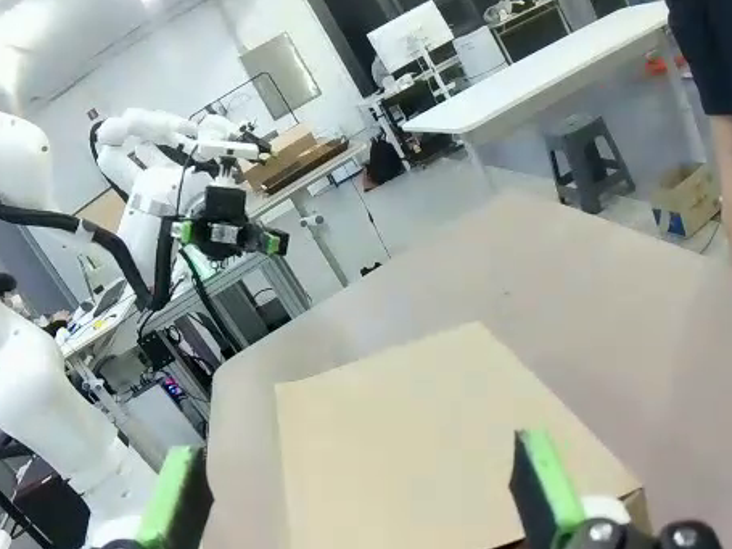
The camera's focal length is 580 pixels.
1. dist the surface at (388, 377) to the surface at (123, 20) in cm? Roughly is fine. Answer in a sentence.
The direct distance between the surface at (388, 377) and the surface at (123, 20) works out to 495 centimeters.
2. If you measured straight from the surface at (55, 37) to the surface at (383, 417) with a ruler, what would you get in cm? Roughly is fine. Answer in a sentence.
The estimated distance from the surface at (383, 417) to the surface at (55, 37) is 463 centimeters.
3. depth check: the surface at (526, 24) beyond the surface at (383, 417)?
yep
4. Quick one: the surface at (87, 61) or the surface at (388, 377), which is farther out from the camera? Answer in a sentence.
Of the surface at (388, 377) and the surface at (87, 61), the more distant from the viewpoint is the surface at (87, 61).
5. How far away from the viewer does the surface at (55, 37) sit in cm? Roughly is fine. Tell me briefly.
The surface at (55, 37) sits 383 centimeters from the camera.
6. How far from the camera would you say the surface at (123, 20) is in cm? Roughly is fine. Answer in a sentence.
The surface at (123, 20) has a depth from the camera of 434 centimeters.
